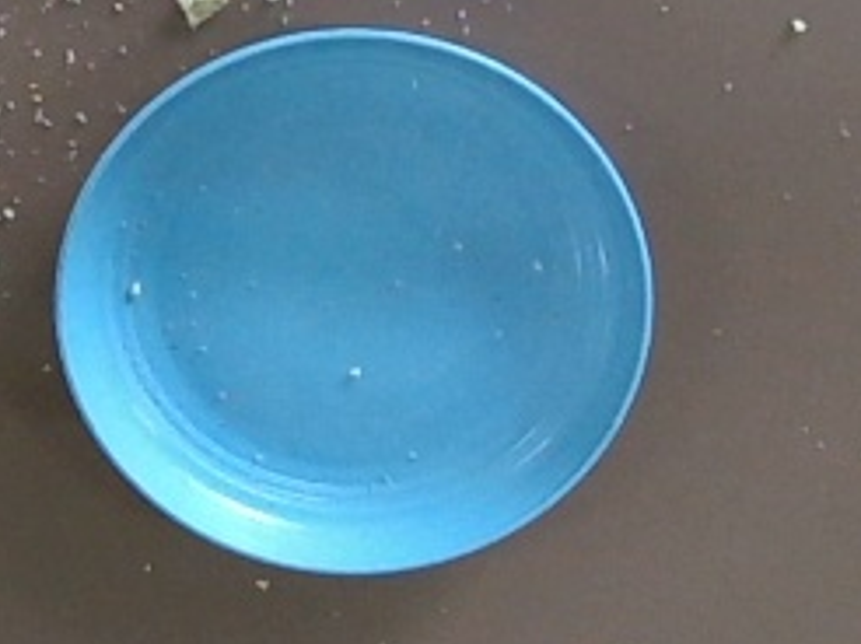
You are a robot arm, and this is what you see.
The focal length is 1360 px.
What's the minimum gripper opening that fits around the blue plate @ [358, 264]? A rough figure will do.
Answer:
20 cm or so.
